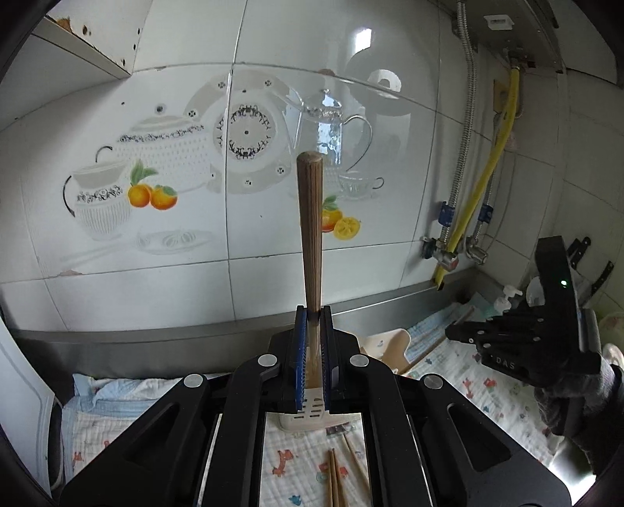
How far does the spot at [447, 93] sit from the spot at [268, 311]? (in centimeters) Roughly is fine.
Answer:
approx. 50 centimeters
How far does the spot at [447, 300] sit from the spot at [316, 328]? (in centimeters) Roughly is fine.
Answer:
approx. 57 centimeters
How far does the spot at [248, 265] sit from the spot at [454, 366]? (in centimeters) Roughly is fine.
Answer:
approx. 46 centimeters
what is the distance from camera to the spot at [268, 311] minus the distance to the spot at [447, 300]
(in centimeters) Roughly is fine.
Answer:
approx. -19 centimeters
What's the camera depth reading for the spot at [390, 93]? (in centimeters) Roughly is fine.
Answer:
approx. 29 centimeters
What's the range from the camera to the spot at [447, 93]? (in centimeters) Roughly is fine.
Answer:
approx. 32 centimeters
